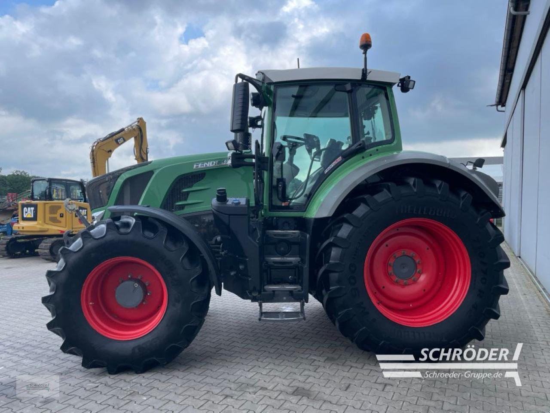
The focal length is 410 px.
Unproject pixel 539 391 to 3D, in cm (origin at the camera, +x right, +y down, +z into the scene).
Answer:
(196, 138, 303)

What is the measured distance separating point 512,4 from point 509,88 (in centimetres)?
561

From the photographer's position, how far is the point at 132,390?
3.16 metres

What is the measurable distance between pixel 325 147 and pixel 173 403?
2.56 metres

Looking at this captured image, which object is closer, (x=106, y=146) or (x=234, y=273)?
(x=234, y=273)

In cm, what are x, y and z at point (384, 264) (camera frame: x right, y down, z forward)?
(101, 54, 375)

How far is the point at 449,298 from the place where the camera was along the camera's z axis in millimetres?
3719

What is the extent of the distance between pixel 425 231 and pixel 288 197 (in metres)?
1.33

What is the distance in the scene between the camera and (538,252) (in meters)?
6.70

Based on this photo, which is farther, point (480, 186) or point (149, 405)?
point (480, 186)

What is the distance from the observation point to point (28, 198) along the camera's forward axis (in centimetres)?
1433

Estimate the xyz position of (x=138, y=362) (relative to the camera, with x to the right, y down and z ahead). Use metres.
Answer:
(-1.15, 1.31, 3.43)

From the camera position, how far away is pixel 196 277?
11.6ft

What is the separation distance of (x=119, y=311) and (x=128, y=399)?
35.0 inches

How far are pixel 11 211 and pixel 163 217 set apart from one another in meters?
17.0

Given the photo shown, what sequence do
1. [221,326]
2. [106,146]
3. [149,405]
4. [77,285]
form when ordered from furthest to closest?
[106,146] → [221,326] → [77,285] → [149,405]

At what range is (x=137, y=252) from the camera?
3500 mm

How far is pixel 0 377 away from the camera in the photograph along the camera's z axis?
3494 millimetres

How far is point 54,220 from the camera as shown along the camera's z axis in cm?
1178

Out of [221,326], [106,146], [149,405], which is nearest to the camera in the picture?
[149,405]

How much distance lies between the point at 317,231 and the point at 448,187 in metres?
1.24

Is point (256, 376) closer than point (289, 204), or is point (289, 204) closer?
point (256, 376)

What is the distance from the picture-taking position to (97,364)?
11.3 ft
